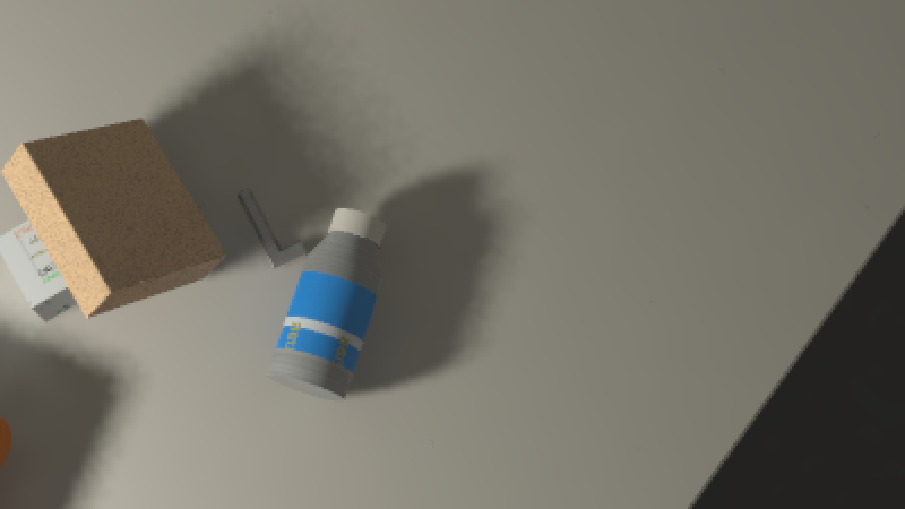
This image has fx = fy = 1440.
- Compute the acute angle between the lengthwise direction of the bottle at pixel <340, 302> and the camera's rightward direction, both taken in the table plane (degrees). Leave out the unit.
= 74
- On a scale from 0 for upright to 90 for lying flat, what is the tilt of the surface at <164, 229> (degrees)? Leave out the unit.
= 48
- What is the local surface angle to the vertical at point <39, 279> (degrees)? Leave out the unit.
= 90
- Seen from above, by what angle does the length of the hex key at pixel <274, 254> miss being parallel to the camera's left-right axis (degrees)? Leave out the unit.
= 62
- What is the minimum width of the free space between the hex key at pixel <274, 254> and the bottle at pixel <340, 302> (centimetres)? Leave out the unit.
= 1
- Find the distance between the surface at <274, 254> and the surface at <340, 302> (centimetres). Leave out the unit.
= 6
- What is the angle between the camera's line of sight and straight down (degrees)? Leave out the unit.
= 14
